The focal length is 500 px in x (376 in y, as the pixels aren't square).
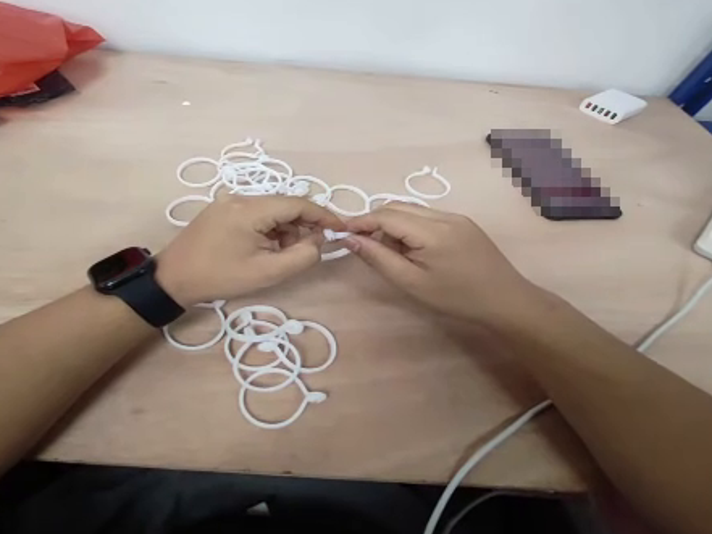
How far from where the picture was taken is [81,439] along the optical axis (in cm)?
32.3

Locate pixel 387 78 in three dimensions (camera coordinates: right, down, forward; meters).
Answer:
(0.047, -0.339, 0.636)

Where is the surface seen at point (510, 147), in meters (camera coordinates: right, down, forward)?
(0.180, -0.186, 0.583)

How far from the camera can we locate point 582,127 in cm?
63.1

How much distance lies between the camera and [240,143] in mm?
497

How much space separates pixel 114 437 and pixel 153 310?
98mm

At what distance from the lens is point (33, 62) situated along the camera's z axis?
0.444m

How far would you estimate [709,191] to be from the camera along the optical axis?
58.9 centimetres

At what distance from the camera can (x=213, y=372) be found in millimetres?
353

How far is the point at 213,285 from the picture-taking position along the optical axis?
12.33 inches

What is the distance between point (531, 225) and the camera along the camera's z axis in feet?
1.656

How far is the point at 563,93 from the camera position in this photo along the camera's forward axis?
70.9 cm

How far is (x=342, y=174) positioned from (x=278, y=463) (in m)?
0.317

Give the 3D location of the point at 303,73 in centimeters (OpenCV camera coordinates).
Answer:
(-6.8, -34.3, 61.2)
